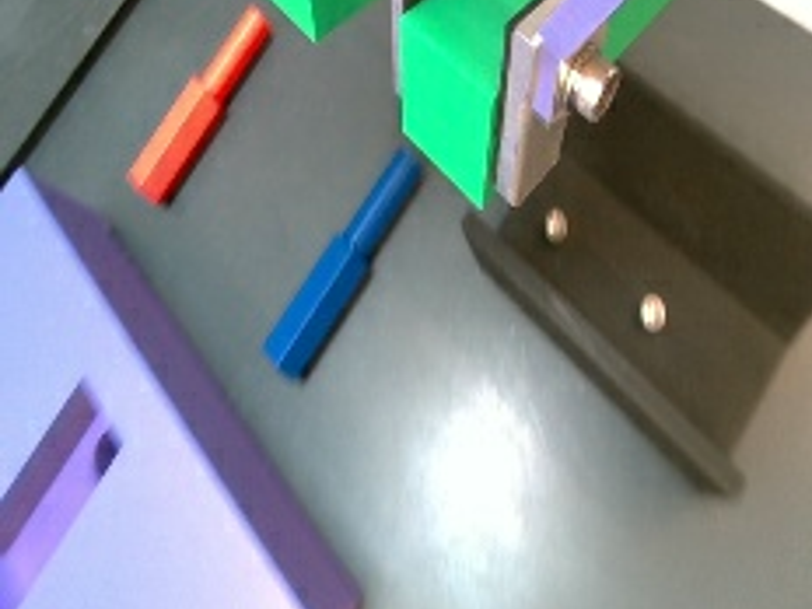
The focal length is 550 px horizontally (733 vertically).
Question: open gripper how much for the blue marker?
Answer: Something like 20 millimetres.

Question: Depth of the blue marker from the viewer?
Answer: About 261 millimetres from the camera.

